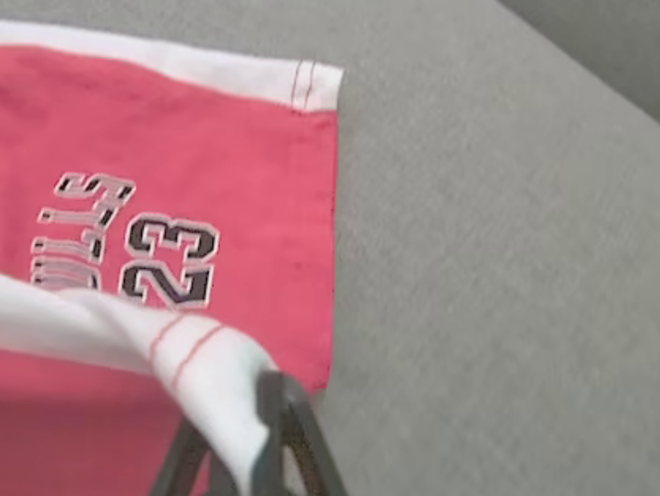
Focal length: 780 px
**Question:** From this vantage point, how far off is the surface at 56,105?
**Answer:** 11 inches.

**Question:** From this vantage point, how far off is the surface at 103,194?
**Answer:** 11 inches.

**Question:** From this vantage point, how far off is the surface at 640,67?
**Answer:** 20 inches.

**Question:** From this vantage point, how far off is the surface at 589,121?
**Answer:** 14 inches.

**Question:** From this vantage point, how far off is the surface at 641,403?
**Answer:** 11 inches.

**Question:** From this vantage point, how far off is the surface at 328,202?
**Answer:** 11 inches.

